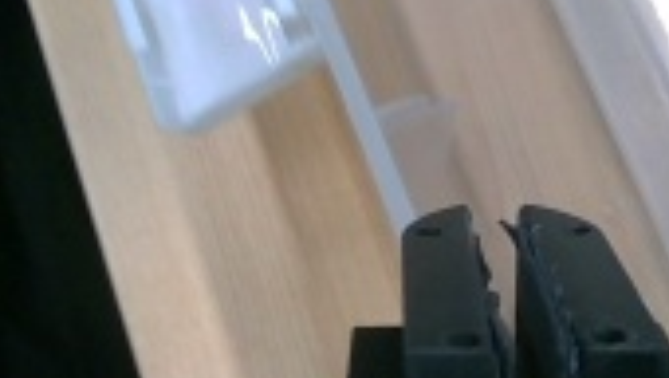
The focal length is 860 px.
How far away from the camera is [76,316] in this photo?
31.1 centimetres

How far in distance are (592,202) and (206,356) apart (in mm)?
132

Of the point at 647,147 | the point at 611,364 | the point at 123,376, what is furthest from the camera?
the point at 123,376

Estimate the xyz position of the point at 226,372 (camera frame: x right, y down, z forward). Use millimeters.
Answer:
(-32, 56, 266)

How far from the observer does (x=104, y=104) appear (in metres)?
0.294

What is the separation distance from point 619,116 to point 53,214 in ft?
0.666

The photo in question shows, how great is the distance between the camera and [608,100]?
0.924 feet

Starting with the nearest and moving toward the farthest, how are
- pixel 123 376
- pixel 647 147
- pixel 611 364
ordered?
pixel 611 364
pixel 647 147
pixel 123 376

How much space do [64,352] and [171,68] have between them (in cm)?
13.2

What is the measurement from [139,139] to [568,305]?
0.228 metres

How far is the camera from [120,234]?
281mm

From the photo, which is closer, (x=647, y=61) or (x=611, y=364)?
(x=611, y=364)

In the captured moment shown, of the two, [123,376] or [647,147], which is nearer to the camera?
[647,147]

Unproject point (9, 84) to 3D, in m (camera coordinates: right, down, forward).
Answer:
(-0.119, -0.039, 0.334)

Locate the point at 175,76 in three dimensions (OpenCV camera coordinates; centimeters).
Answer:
(-4.0, -2.8, 22.4)

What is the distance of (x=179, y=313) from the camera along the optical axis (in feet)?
0.893

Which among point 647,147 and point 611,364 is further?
point 647,147

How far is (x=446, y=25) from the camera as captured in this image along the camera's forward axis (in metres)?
0.294

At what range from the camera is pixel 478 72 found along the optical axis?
0.288 meters

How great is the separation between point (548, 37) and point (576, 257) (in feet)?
0.698

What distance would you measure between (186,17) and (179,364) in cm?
10.7

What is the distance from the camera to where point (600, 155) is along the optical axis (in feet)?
0.907

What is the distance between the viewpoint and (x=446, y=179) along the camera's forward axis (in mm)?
278
